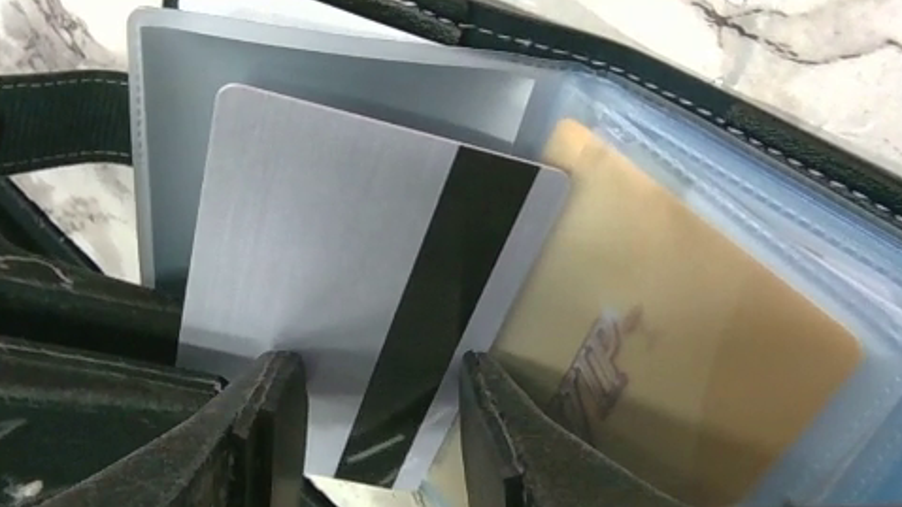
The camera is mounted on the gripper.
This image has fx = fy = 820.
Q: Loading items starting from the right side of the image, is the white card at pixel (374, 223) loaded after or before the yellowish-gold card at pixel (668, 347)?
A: after
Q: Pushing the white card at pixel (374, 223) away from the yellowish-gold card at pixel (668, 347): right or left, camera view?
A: left
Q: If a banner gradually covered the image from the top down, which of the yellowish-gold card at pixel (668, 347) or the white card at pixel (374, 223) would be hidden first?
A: the white card
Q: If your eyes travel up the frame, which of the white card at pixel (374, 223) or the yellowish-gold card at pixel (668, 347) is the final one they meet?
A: the white card
